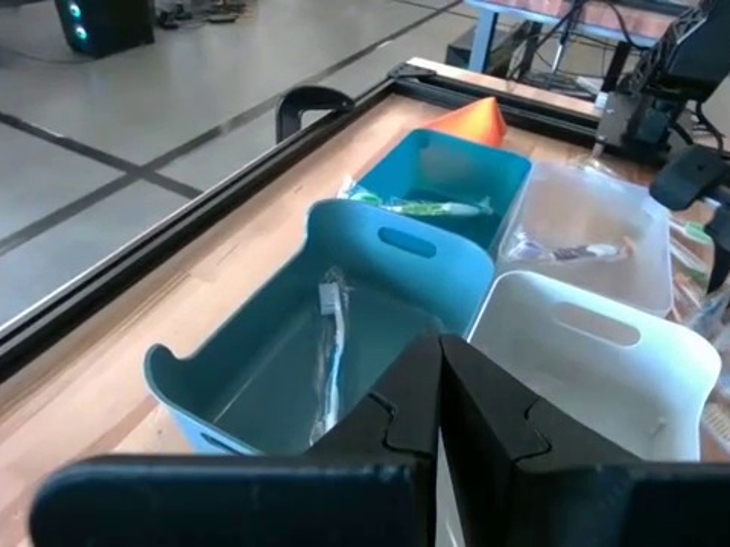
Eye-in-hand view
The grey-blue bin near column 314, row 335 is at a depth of 37 cm.
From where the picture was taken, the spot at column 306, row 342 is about 37 cm away.
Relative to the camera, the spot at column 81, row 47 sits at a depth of 301 cm.
